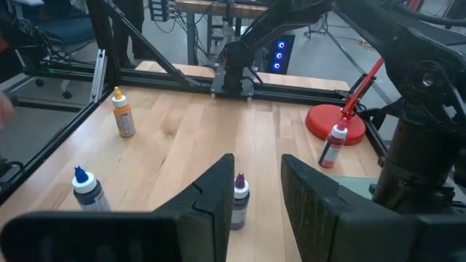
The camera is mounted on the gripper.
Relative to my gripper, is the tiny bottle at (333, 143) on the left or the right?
right
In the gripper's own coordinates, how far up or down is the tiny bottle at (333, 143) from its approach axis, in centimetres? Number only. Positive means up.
-13.3
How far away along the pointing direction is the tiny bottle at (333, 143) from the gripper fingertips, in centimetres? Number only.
33.8
